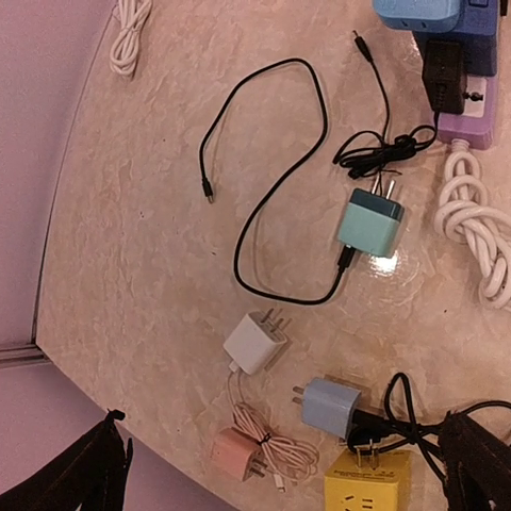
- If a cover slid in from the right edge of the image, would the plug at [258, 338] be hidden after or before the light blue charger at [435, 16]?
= after
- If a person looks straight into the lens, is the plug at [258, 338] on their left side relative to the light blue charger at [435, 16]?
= no
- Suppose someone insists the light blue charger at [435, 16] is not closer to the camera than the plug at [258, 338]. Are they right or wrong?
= wrong
